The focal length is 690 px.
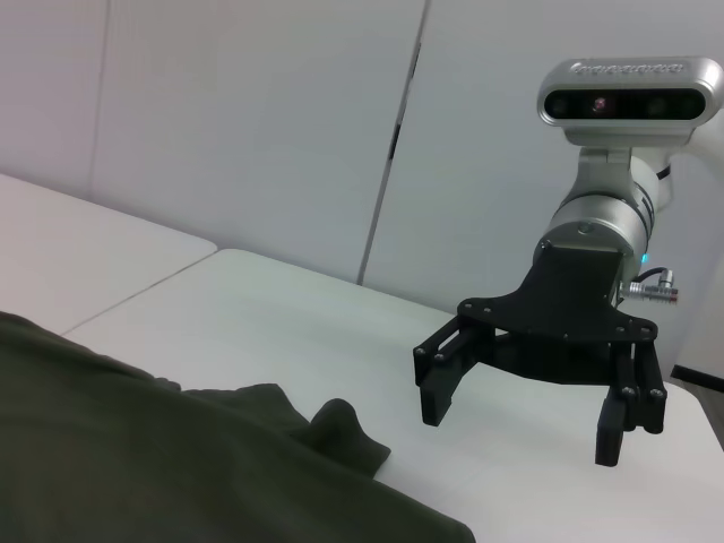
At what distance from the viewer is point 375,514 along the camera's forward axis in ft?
1.433

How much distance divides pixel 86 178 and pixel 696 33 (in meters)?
0.736

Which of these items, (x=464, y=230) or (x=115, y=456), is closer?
(x=115, y=456)

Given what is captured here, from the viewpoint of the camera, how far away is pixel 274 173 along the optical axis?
849 millimetres

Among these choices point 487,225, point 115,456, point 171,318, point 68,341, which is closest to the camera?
point 115,456

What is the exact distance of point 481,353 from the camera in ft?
1.192

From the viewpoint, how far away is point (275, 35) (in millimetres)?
801

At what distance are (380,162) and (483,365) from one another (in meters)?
0.269

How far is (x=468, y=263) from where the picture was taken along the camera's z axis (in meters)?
0.822

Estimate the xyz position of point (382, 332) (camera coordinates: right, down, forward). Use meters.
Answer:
(0.030, 0.060, 0.733)

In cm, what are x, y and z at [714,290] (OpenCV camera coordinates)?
(40.1, 1.6, 77.6)

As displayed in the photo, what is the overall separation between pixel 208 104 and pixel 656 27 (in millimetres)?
505

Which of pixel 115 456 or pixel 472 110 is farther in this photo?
pixel 472 110

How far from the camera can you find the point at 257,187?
2.819ft

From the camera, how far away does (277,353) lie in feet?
2.077

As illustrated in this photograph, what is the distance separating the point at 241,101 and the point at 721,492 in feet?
2.107

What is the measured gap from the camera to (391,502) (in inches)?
17.53

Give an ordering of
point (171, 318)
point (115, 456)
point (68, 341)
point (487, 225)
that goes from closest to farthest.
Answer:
1. point (115, 456)
2. point (68, 341)
3. point (171, 318)
4. point (487, 225)

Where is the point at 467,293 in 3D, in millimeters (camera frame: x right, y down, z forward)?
(137, 21, 833)

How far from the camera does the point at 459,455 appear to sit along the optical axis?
541 mm

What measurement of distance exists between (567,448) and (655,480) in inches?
2.86

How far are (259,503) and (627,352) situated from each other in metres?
0.236

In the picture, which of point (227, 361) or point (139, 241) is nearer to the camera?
point (227, 361)
